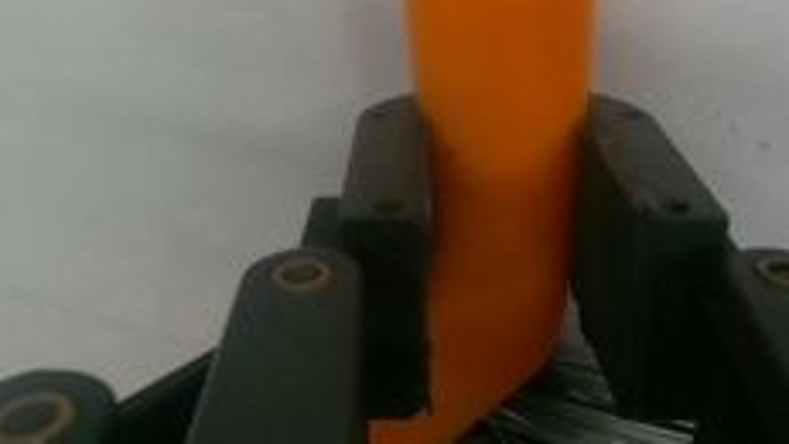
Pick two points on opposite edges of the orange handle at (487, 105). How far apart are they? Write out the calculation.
Actual size ≈ 2.0 cm
Endpoints: (419, 103), (586, 109)
Apparent size = √((586 - 419)² + (109 - 103)²) = 167 px
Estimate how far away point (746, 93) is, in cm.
11.0
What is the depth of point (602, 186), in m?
0.08
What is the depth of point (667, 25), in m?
0.11
